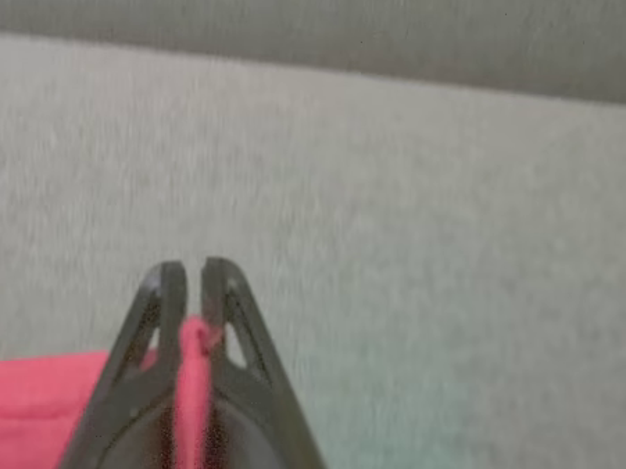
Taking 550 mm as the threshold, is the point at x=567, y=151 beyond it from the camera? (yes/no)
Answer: No
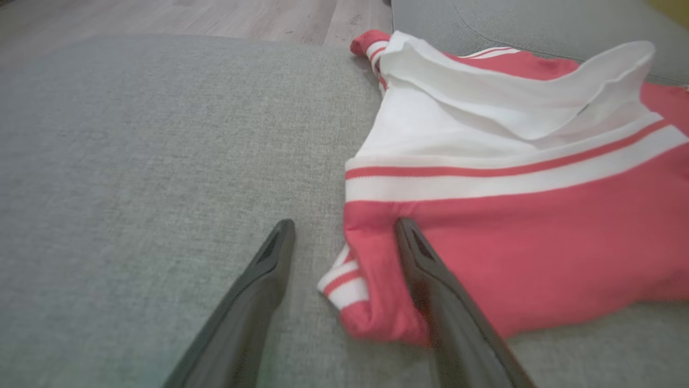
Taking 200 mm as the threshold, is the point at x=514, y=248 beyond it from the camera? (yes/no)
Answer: No
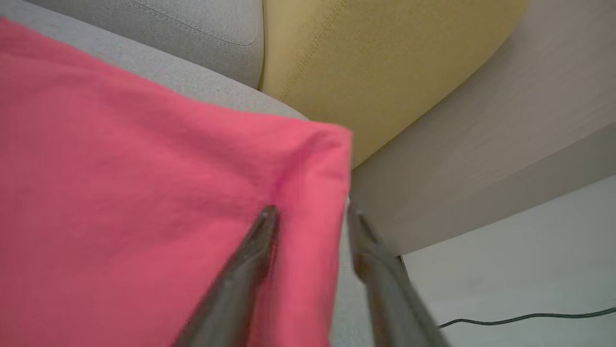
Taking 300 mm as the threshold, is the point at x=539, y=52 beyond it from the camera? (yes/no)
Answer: Yes
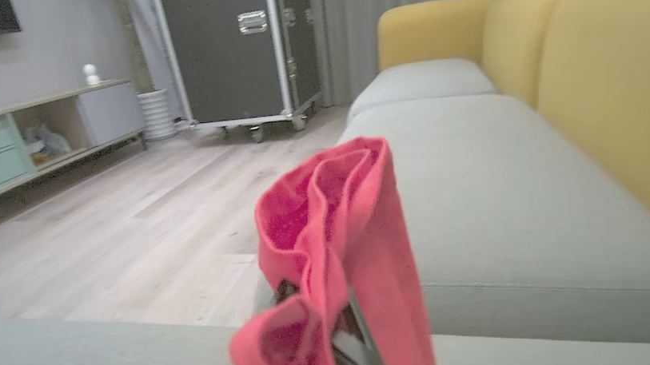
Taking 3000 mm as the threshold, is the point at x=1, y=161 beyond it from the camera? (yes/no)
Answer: No
